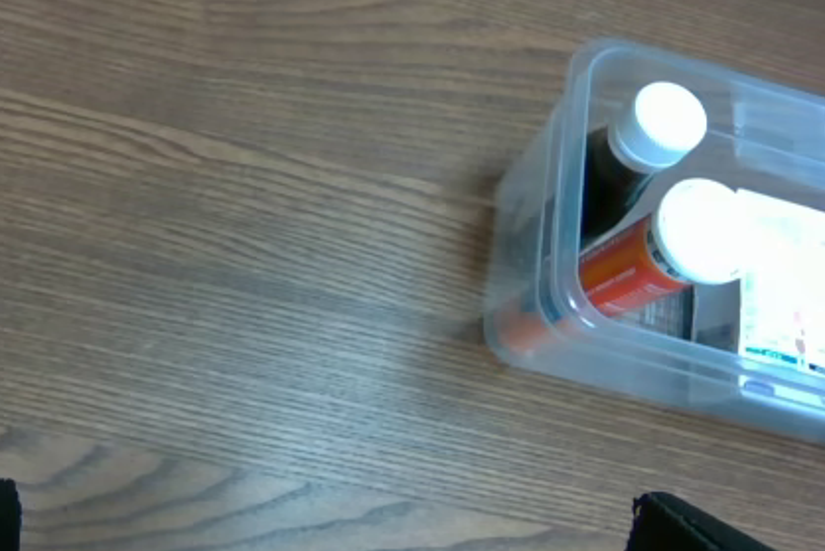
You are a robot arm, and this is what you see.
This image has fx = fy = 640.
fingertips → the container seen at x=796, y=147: 323 mm.
